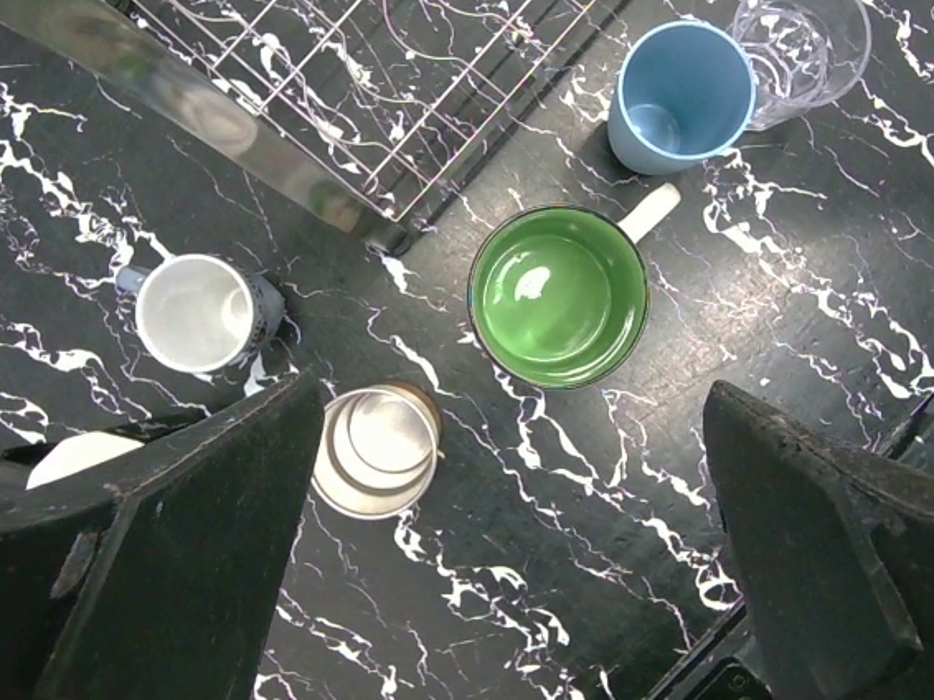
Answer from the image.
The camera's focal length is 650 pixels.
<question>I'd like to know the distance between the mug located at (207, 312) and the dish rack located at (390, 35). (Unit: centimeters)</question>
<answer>23.3</answer>
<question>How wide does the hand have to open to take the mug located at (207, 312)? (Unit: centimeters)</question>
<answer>8.7</answer>
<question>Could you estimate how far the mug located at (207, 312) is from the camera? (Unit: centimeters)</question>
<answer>38.0</answer>
